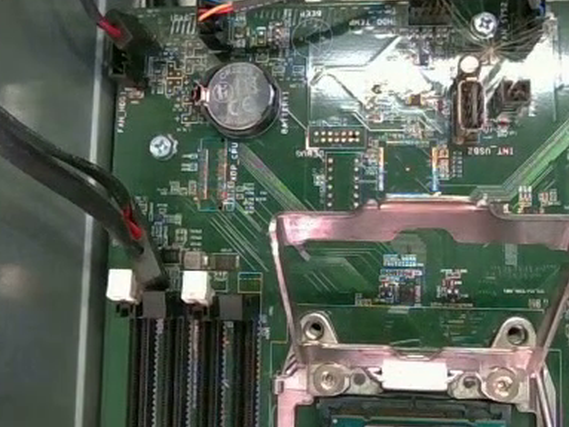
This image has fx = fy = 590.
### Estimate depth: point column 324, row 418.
6.3 in

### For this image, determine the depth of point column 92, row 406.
6.9 in

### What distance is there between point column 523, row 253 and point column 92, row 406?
5.1 in

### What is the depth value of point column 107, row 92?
7.1 in

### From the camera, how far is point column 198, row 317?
6.4 in

